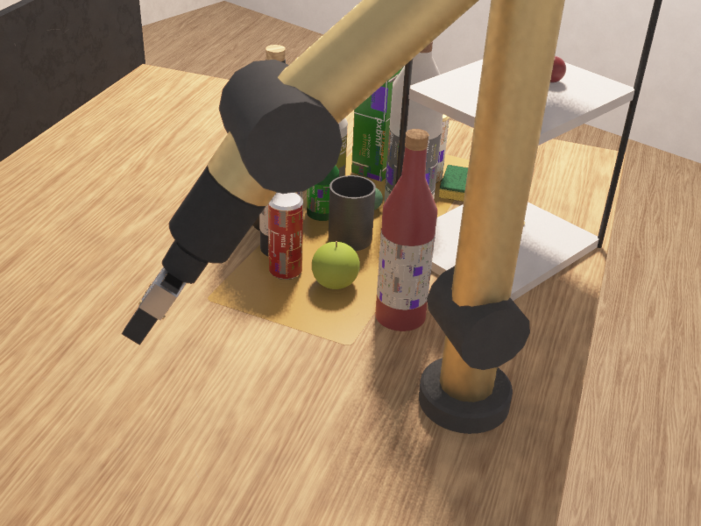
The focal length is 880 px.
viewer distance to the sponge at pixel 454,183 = 161 cm
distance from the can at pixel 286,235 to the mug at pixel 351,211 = 13 cm
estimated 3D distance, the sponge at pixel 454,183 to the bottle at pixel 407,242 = 44 cm
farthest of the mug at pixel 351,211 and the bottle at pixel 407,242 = The mug
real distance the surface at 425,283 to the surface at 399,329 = 8 cm
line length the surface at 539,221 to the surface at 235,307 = 56 cm
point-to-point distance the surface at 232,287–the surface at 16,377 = 34 cm
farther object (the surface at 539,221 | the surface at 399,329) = The surface at 539,221
